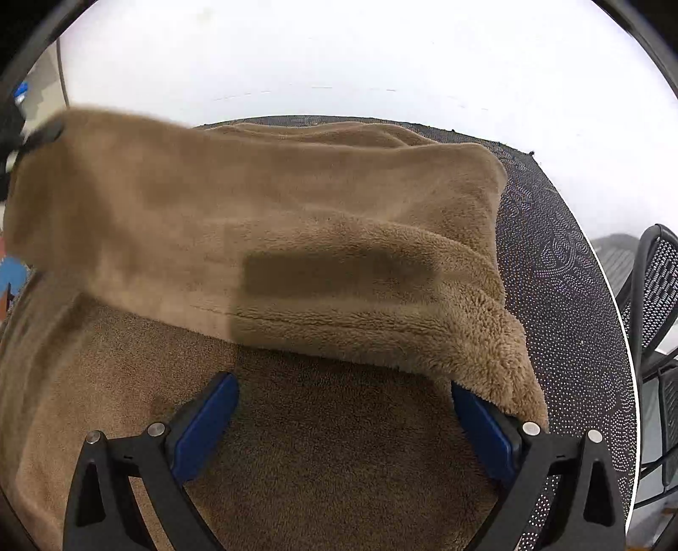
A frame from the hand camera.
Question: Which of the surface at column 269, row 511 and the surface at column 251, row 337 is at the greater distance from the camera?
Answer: surface at column 251, row 337

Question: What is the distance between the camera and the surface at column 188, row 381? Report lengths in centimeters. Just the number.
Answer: 11.7

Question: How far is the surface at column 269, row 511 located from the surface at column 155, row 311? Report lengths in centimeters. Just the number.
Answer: 12.6

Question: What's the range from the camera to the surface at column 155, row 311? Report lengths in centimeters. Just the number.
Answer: 12.9

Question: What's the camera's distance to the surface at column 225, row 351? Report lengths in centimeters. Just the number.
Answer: 12.7

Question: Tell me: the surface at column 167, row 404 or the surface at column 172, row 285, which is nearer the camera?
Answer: surface at column 167, row 404

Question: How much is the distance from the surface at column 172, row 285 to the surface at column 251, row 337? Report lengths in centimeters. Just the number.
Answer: 6.6

